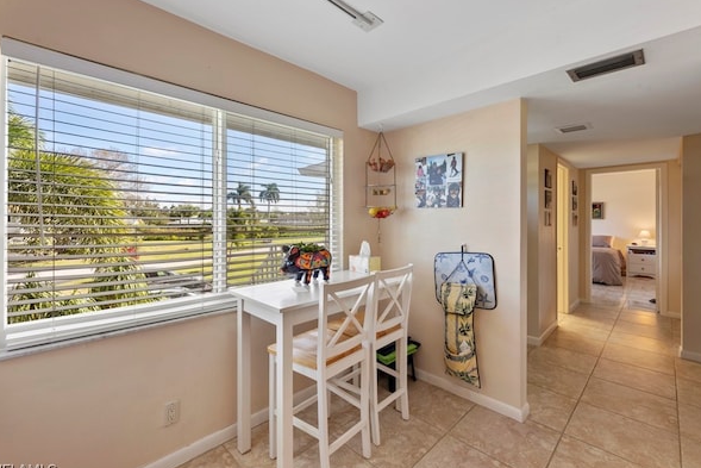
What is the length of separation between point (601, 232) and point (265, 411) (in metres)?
9.01

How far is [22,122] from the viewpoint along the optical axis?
4.51 feet

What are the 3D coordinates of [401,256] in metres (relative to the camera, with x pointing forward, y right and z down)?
(2.79, 0.48, 0.21)

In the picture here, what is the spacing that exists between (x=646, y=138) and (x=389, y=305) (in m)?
3.40

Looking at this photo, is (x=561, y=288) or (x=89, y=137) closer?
(x=89, y=137)

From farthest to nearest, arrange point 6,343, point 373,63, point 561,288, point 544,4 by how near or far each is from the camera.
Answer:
point 561,288
point 373,63
point 544,4
point 6,343

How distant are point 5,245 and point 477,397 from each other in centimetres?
289

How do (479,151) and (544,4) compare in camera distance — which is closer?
(544,4)

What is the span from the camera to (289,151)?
7.66 ft

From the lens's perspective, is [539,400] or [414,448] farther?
[539,400]

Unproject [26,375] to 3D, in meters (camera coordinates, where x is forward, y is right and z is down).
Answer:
(1.36, -1.42, 0.62)

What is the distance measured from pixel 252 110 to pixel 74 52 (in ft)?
2.89

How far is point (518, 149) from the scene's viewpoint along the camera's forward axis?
2.04 metres

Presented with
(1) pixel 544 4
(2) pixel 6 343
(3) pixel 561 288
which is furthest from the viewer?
(3) pixel 561 288

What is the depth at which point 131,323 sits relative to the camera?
1.62m

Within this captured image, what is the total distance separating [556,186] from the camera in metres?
3.83

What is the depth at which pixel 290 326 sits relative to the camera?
1.56m

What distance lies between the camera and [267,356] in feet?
6.99

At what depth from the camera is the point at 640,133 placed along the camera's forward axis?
2.90 metres

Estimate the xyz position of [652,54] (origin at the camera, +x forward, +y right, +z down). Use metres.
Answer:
(1.50, 1.54, -0.92)

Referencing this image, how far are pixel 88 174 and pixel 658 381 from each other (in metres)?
4.34

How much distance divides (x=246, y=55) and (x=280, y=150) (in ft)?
2.11

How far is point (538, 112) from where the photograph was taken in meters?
2.34
